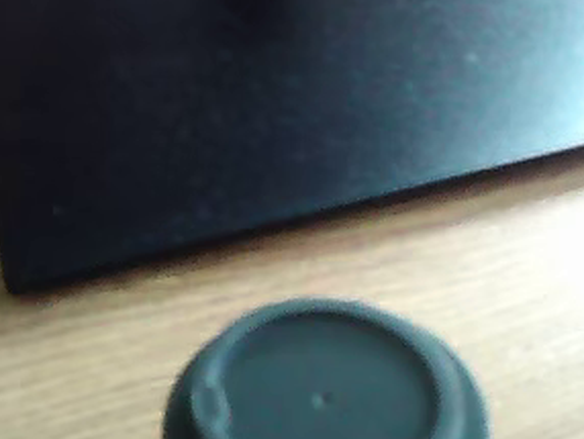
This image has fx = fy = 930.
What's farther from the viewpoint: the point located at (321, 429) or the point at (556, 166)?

point at (556, 166)

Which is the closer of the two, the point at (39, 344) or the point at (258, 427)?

point at (258, 427)

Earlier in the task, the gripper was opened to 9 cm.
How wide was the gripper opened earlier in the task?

The gripper was opened to 9 cm.

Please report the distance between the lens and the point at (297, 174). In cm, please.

18.8

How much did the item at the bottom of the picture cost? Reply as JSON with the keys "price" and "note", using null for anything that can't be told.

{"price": null, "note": "The price can't be told from the photo."}

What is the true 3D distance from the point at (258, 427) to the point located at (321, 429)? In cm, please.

0.6

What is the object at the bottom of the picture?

A dark, round, lid-like object with a raised rim

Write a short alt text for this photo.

A blurry close-up of a wood-grain surface with two dark objects on it, one flat and one round.

